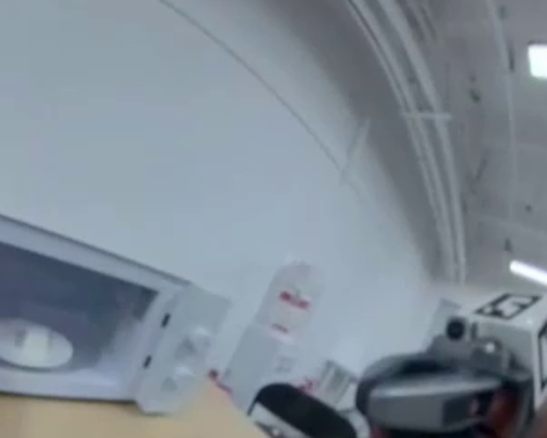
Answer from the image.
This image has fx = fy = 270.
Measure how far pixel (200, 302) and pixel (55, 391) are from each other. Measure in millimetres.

260 mm

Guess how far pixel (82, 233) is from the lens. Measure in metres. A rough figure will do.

0.94 m

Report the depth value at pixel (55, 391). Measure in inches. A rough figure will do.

9 in

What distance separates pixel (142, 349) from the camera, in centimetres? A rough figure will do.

35 cm

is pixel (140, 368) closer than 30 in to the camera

Yes

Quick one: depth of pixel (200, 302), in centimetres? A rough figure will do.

39 cm

